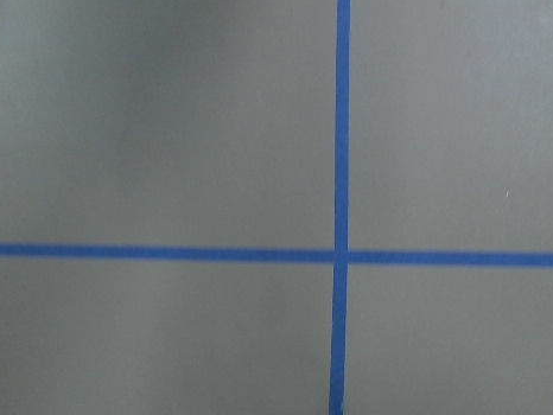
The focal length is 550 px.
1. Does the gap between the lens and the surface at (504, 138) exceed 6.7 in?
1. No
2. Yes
2
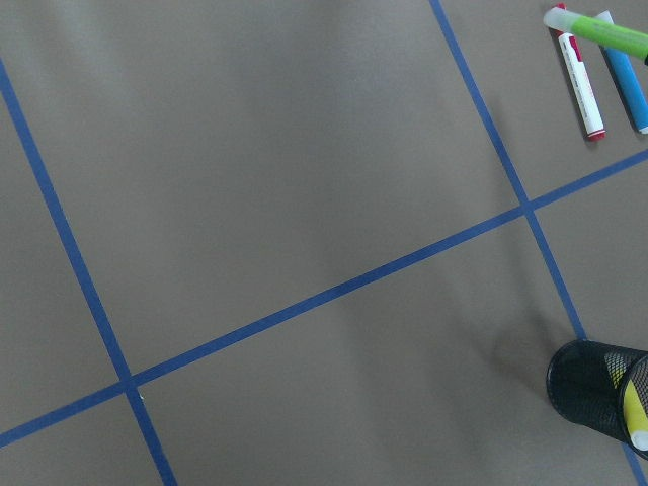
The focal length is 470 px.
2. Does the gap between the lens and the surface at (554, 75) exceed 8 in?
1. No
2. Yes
2
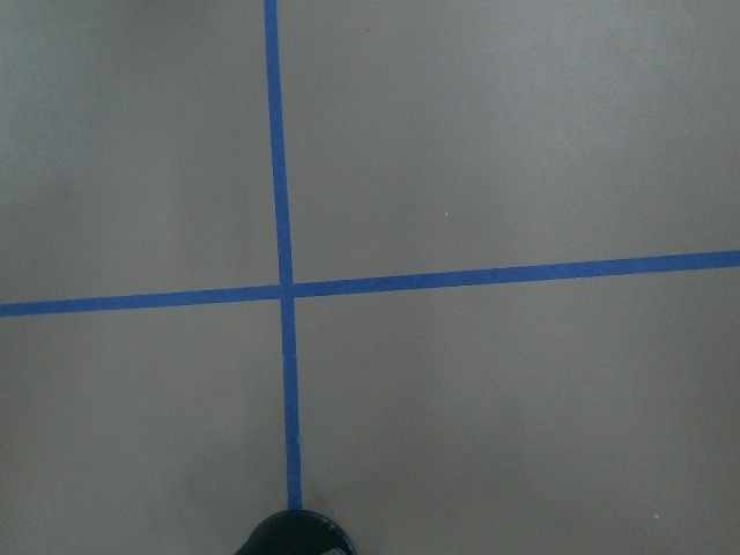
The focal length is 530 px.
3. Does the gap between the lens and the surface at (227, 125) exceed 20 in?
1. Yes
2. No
2
